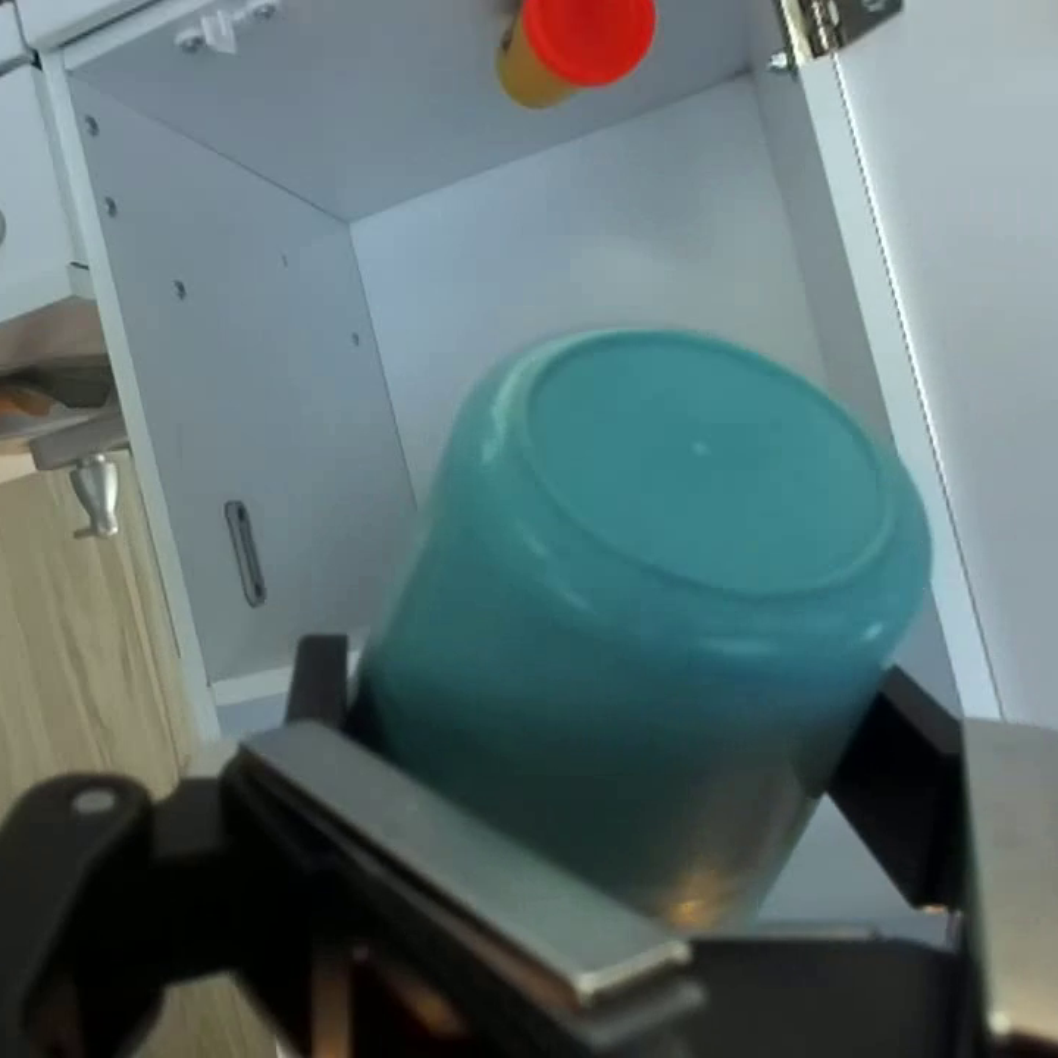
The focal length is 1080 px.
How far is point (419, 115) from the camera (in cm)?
52.2
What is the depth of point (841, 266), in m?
0.330
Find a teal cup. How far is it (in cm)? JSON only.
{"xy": [626, 656], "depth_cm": 11.4}
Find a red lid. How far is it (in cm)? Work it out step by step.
Position in the image: (600, 53)
Edge pixels: (529, 43), (650, 43)
Apparent span = 650 − 529 = 121 px
Actual span ≈ 4.7 cm
Depth = focal length × actual span ÷ apparent span = 1080 × 4.7 ÷ 121 = 42.0 cm
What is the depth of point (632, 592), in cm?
11.3
